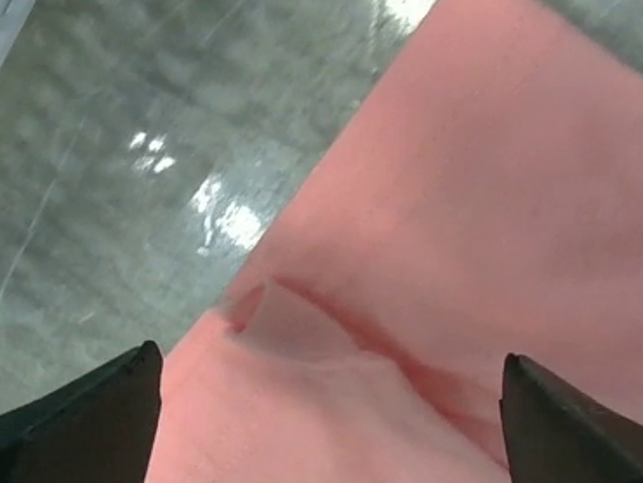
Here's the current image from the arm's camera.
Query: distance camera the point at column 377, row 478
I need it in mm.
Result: The point at column 377, row 478 appears at a camera distance of 192 mm.
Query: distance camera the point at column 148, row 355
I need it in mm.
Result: The point at column 148, row 355 appears at a camera distance of 145 mm.
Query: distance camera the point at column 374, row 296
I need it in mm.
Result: The point at column 374, row 296 appears at a camera distance of 179 mm.
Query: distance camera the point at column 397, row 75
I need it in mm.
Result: The point at column 397, row 75 appears at a camera distance of 164 mm.
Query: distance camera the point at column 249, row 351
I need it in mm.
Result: The point at column 249, row 351 appears at a camera distance of 190 mm.
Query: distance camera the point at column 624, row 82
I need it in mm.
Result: The point at column 624, row 82 appears at a camera distance of 154 mm.
